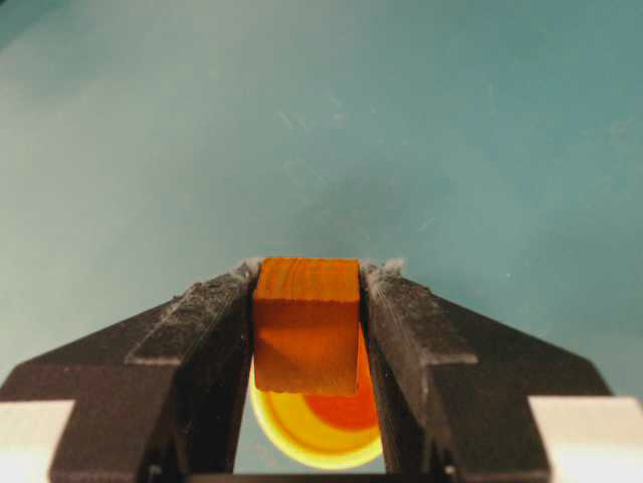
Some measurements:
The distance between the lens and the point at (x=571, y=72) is 11 inches.
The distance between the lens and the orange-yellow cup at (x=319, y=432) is 9 inches.
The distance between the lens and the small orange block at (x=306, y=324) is 5 inches.
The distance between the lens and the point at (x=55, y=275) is 12 inches.
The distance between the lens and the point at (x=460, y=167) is 11 inches.
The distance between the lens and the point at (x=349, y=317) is 5 inches.
